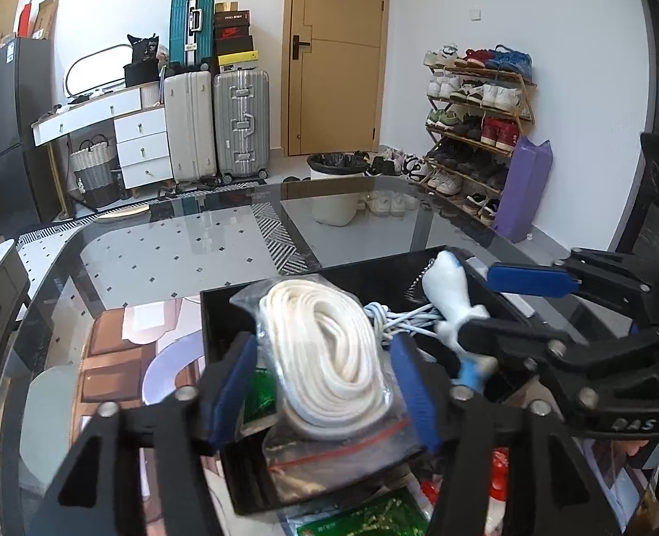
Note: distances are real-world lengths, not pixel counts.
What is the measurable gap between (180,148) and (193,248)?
1.519 metres

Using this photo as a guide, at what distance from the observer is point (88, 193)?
4.458 feet

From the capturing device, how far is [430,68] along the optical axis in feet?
4.478

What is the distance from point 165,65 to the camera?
115.2 centimetres

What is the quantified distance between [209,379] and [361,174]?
118.7 centimetres

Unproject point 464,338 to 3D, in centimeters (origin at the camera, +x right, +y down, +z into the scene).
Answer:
(6.5, 3.4, 12.2)

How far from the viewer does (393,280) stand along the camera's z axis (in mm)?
195

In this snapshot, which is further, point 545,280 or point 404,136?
point 404,136

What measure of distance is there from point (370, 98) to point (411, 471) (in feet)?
8.640

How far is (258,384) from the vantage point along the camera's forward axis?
5.19 inches

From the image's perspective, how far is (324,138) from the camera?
2266 mm

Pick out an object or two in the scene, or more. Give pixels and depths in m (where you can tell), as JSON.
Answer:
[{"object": "glass table", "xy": [165, 252]}, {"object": "doll", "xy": [451, 298], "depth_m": 0.172}, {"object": "black tray", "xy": [234, 465], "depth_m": 0.083}, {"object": "green packet", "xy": [363, 530]}]

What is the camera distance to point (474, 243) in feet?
1.240

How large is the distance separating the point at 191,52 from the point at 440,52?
1461 mm

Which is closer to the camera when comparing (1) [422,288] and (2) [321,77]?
(1) [422,288]

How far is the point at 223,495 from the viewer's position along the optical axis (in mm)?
113

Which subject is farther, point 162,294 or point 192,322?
point 162,294

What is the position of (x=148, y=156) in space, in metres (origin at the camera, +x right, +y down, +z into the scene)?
(-1.109, -0.684, 1.387)
